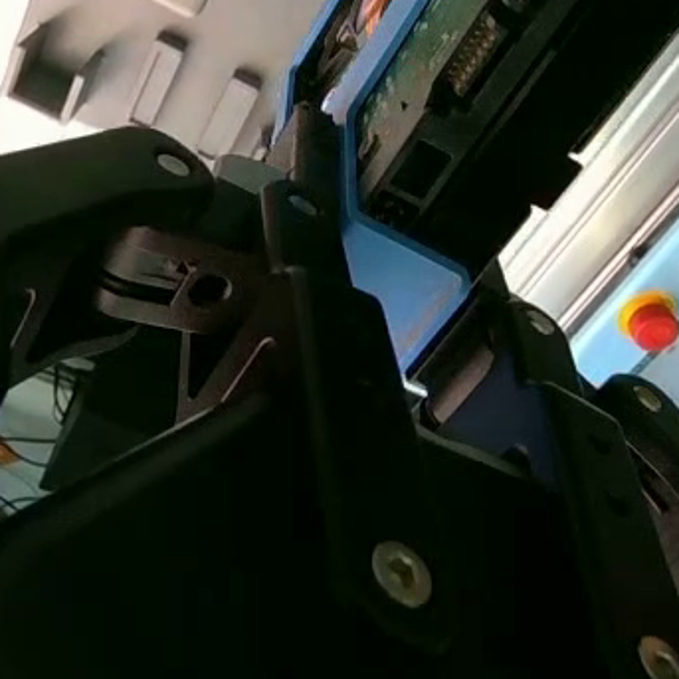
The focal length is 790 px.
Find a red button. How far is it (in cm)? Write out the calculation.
Pixel: (652, 325)
Edges: (636, 309), (672, 346)
Size in the image = √((672 - 636)² + (346 - 309)²) = 52 px
True size ≈ 3.2 cm
Distance = focal length × true size / size in the image = 790 × 3.2 / 52 = 48.6 cm
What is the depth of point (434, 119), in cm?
13.0
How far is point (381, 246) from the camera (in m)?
0.13
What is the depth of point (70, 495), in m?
0.07
